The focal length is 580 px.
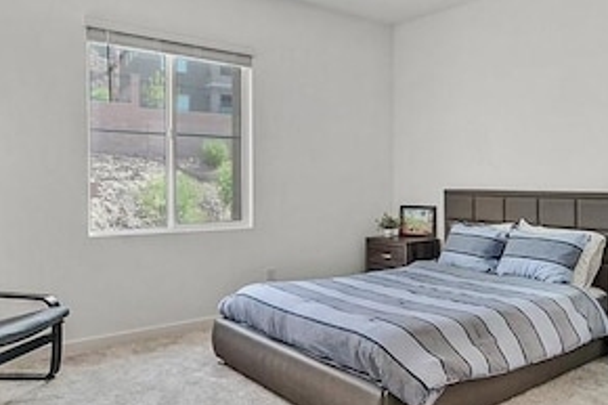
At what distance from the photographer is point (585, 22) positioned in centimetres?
404

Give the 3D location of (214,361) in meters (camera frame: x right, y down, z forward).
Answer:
(-0.54, 1.04, 4.00)

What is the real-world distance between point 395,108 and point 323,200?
1.29 meters

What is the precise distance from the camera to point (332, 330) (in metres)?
2.88

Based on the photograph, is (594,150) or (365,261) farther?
(365,261)

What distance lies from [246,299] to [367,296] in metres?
0.76

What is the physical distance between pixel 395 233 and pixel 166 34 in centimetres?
268

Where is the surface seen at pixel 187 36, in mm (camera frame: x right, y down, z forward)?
(-860, -1306, 4774)

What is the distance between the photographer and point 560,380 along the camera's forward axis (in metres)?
3.24

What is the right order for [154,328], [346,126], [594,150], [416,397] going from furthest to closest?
1. [346,126]
2. [154,328]
3. [594,150]
4. [416,397]

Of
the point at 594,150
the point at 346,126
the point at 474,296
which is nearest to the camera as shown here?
the point at 474,296

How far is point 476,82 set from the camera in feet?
16.3

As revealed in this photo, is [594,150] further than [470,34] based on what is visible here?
No

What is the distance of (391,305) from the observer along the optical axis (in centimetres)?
319

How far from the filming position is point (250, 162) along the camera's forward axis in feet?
16.9

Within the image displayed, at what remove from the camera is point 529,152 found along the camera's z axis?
451 cm

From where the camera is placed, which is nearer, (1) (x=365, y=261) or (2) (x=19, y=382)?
(2) (x=19, y=382)

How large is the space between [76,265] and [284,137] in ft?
6.34

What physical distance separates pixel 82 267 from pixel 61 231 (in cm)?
29

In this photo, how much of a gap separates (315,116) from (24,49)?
90.6 inches

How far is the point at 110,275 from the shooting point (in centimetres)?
457

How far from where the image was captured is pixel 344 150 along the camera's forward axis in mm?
5665

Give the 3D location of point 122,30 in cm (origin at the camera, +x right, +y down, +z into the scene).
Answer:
(-126, -126, 453)
